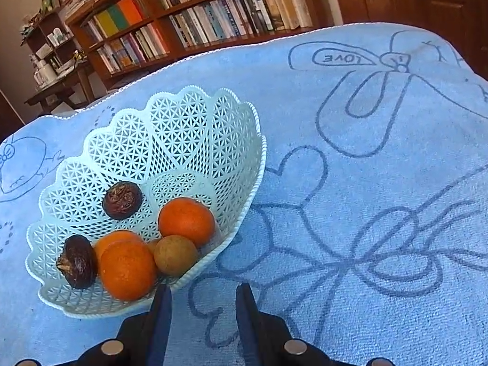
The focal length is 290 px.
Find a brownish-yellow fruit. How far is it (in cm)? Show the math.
Position in the image: (175, 253)
Endpoints: (159, 269), (189, 239)
Span in the image = √((189 - 159)² + (269 - 239)²) = 42 px
Real span ≈ 2.6 cm
Distance from the camera = focal length × real span / span in the image = 290 × 2.6 / 42 = 18.0 cm
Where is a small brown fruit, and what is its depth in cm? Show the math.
Position in the image: (123, 200)
Endpoints: (108, 214), (137, 185)
Span in the image = √((137 - 108)² + (214 - 185)²) = 41 px
Real span ≈ 3.8 cm
Distance from the camera = focal length × real span / span in the image = 290 × 3.8 / 41 = 26.9 cm
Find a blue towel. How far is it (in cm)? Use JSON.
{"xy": [413, 227], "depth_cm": 14.9}
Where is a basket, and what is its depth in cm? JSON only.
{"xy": [196, 145], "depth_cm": 26.6}
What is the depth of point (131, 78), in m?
1.84
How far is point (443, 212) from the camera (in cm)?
14.4
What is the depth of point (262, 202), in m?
0.21
